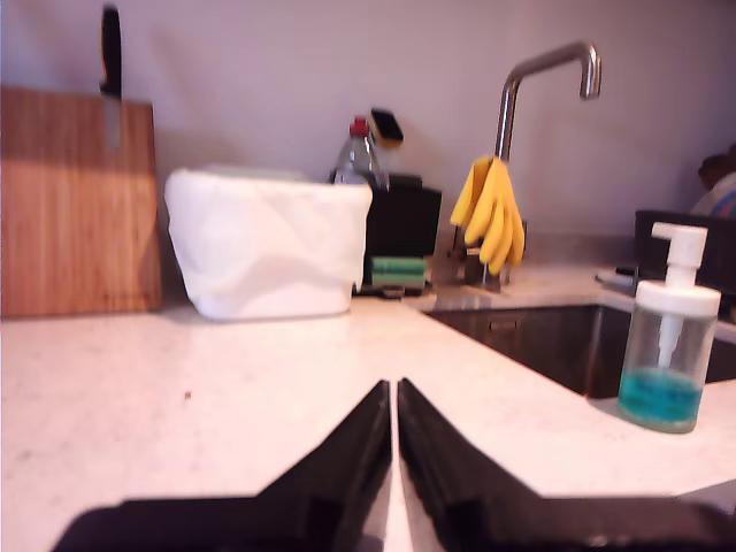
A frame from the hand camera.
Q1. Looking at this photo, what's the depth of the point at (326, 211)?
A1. The camera is separated from the point at (326, 211) by 65.4 cm.

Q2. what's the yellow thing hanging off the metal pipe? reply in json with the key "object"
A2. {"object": "rubber gloves"}

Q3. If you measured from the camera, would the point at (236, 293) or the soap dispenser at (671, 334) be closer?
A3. Between the point at (236, 293) and the soap dispenser at (671, 334), the lens is nearest to the soap dispenser at (671, 334).

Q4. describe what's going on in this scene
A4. it's a pale kitchen countertop with a dark sink on the right and a wooden board with a knife by it on the left. a white container sits near the wall, along with some cleaning supplies, and a pump bottle stands by the sink. the dark tips of a gripper poke in at the bottom.

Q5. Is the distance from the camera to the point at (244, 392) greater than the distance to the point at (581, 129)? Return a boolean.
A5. false

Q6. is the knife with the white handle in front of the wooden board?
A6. the knife by the wooden board actually has a black handle.

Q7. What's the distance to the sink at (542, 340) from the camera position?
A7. Relative to the camera, the sink at (542, 340) sits at a depth of 95.1 cm.

